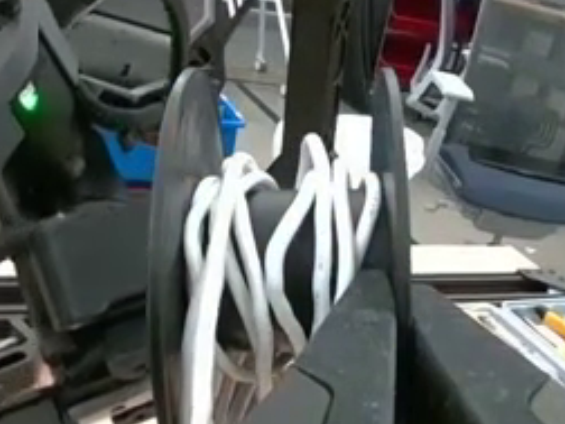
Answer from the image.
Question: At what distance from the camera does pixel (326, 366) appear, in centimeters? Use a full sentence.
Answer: Along the camera's viewing axis, pixel (326, 366) is 7.4 cm out.

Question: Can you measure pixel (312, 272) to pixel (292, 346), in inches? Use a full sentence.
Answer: Taking depth into account, pixel (312, 272) and pixel (292, 346) are 0.5 in apart.

